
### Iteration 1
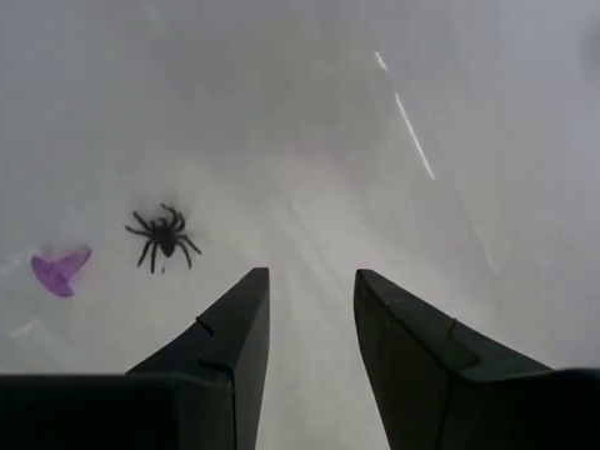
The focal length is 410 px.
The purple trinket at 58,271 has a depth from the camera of 183 millimeters.
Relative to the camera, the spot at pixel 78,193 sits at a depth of 169 millimeters.
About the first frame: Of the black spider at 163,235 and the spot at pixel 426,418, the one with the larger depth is the black spider at 163,235.

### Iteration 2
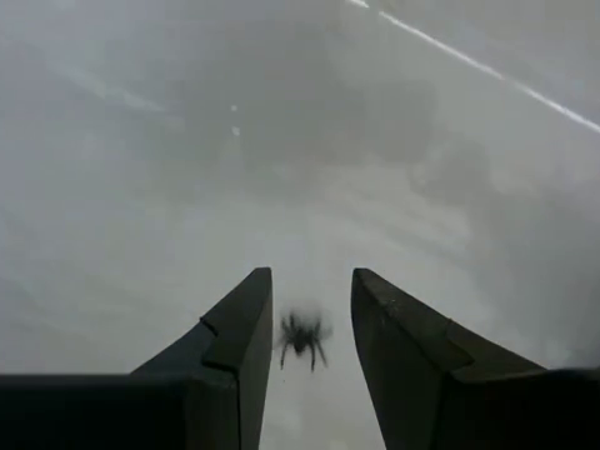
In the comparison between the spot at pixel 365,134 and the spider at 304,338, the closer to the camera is the spot at pixel 365,134.
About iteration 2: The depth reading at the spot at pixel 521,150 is 165 millimeters.
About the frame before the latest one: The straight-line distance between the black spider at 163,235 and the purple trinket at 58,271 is 53 millimeters.
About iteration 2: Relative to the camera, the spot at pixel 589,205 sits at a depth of 175 millimeters.
